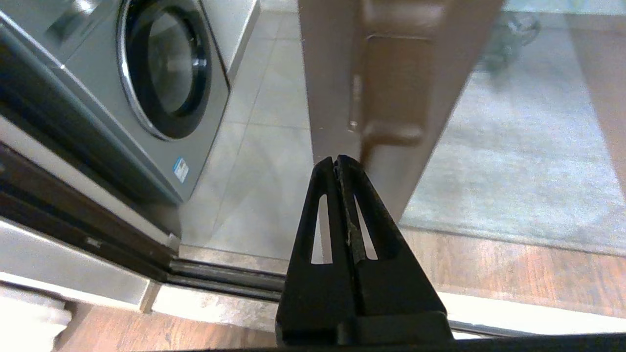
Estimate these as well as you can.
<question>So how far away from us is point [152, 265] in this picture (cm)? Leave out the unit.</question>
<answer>108</answer>
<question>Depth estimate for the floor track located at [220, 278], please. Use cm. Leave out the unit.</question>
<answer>114</answer>
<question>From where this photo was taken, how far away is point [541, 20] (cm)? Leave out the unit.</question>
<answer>161</answer>
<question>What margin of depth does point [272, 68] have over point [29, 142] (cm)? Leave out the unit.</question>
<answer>95</answer>
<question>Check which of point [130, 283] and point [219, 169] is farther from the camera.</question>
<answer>point [219, 169]</answer>
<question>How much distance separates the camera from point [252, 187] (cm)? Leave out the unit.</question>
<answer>132</answer>
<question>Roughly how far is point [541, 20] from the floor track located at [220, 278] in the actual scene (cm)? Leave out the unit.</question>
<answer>197</answer>
